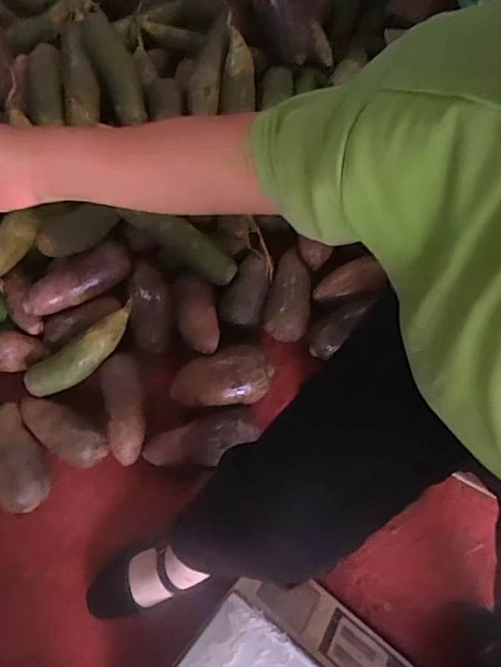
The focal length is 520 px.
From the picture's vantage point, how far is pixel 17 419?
2.692 feet

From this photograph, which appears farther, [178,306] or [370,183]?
[178,306]

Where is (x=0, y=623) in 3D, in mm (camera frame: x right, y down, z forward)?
(-363, 420, 755)

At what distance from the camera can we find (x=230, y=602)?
2.170 ft

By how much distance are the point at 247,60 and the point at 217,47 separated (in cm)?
4.8

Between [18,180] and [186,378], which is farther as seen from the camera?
[186,378]

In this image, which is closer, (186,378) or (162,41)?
(186,378)

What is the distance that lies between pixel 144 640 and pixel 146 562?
0.164 m

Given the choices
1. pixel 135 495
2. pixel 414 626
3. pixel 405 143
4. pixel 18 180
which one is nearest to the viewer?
pixel 405 143

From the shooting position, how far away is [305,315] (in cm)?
86.4

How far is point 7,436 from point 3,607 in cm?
24.7

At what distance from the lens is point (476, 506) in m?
0.805

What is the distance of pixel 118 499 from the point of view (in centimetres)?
83.0

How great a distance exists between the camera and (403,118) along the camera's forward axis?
10.18 inches

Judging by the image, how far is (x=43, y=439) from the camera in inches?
31.77

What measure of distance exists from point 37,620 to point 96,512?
168 millimetres

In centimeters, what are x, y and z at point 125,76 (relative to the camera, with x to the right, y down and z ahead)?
(-19.8, -40.7, 82.4)

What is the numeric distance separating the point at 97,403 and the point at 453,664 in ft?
2.047

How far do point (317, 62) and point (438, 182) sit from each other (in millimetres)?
785

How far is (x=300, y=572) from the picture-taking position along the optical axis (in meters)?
0.423

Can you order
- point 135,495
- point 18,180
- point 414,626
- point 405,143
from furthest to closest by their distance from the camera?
point 135,495, point 414,626, point 18,180, point 405,143

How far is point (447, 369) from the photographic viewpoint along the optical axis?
33.8cm

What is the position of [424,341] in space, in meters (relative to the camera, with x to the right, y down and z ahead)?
(0.118, 0.005, 0.352)
